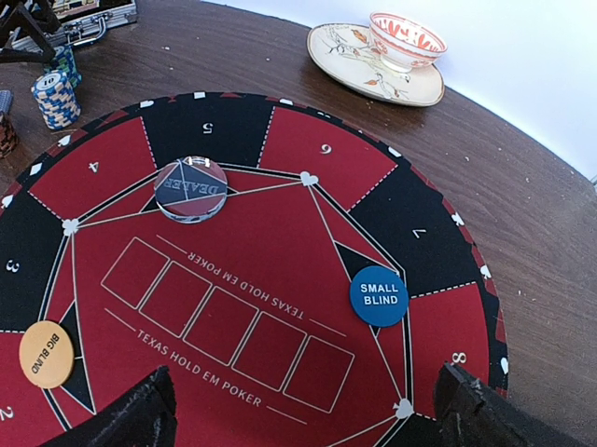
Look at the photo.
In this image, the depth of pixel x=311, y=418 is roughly 7 inches.
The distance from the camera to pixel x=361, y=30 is 17 inches.
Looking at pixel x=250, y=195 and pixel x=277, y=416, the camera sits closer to pixel x=277, y=416.
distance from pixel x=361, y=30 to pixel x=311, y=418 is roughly 20 inches
